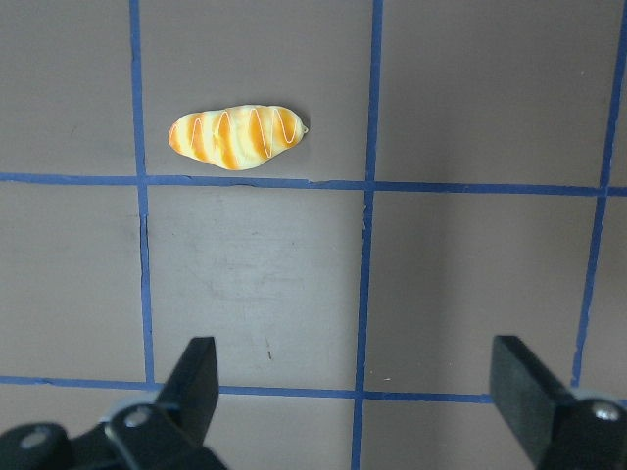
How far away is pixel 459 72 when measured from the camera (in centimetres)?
45.7

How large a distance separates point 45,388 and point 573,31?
2.278ft

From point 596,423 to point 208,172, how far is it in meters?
0.440

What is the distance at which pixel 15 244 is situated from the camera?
50.6 cm

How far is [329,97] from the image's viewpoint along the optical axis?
46.5cm

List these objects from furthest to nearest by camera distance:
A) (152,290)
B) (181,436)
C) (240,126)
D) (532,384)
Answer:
(152,290)
(240,126)
(532,384)
(181,436)

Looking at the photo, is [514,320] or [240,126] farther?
[514,320]

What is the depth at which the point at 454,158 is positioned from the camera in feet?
1.554

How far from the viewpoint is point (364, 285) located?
0.504 m

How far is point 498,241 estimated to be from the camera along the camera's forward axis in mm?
489

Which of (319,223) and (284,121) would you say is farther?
(319,223)

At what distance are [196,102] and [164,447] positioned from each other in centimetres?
43.3

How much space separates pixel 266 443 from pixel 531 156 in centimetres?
43.9

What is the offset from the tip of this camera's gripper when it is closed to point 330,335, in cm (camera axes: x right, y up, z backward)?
(-0.1, -7.6, -35.7)

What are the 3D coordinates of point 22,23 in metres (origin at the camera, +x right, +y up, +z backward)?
(-0.303, 0.213, -0.460)

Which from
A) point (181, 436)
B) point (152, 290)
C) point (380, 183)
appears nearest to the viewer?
point (181, 436)

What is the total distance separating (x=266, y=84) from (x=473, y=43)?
0.209m

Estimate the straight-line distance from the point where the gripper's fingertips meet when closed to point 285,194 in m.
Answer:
0.341

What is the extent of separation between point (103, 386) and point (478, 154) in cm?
49.8

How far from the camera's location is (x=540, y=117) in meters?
0.463

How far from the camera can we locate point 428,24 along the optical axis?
44.9cm

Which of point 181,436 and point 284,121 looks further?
point 284,121

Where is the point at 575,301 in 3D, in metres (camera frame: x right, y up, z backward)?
(0.277, -0.074, -0.499)

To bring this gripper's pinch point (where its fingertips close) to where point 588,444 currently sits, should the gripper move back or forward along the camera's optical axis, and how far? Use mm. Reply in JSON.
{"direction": "back", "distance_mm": 73}

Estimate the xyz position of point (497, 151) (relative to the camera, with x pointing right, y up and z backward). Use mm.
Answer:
(180, 85, -471)

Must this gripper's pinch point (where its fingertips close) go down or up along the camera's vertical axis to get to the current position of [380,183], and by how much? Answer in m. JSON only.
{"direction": "up", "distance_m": 0.091}

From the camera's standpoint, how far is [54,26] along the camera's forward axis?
0.460 m
